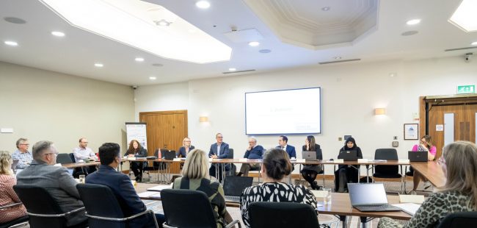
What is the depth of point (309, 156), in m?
6.168
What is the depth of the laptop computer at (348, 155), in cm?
586.3
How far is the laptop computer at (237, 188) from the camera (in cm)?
292.6
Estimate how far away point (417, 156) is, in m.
5.365
